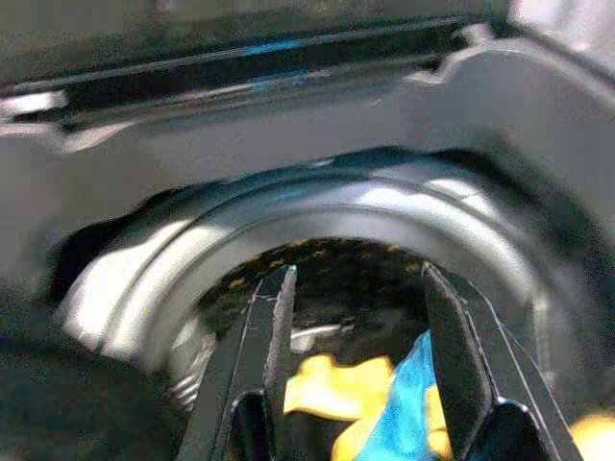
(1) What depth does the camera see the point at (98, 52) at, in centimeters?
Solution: The camera is 26.1 centimeters from the point at (98, 52).
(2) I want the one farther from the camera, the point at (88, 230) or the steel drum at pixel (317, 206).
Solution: The steel drum at pixel (317, 206) is deeper.
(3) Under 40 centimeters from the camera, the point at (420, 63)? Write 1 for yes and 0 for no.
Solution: 1
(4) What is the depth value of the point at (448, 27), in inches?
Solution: Roughly 12.1 inches from the viewpoint.
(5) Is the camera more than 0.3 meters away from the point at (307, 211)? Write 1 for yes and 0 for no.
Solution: 1
